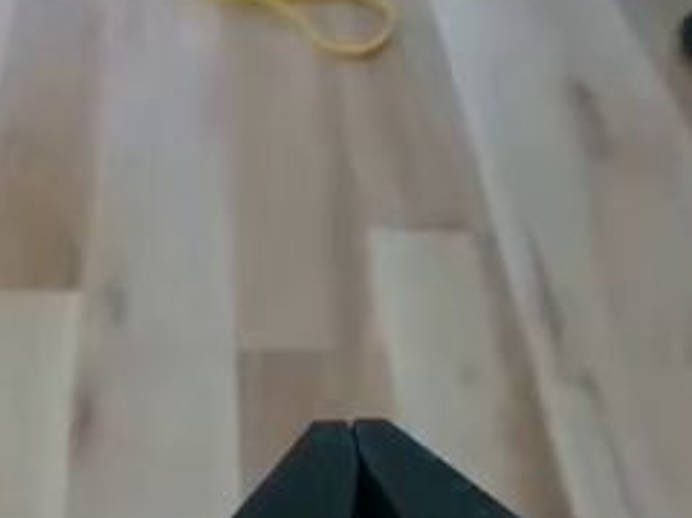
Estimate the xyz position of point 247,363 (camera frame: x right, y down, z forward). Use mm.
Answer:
(-28, 29, 261)

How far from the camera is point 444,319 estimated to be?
285 millimetres

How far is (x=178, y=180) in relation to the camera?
30.4cm

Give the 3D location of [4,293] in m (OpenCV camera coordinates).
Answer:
(-0.098, 0.010, 0.261)

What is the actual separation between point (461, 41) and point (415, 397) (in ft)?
0.578

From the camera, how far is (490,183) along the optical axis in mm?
330

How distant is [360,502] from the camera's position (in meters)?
0.084

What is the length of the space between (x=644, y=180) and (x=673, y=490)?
0.416ft

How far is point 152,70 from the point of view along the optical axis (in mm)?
338

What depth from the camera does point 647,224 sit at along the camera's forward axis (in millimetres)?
331

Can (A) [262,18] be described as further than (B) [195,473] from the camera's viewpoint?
Yes

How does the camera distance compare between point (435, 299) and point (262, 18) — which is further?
point (262, 18)

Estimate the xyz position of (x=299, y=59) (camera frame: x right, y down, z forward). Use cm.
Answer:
(-1.8, -7.5, 35.9)

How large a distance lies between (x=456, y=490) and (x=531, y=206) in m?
0.249

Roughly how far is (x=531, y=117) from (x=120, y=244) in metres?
0.165

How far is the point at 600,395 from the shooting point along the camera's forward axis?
27.7 cm

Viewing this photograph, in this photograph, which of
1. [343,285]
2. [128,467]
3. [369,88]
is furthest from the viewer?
[369,88]

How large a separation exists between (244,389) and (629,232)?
0.488ft

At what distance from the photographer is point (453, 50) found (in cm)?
38.0

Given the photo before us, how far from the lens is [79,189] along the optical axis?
29.3cm

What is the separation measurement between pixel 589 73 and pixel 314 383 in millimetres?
196

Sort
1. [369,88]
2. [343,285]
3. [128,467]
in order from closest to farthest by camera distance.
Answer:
[128,467] → [343,285] → [369,88]
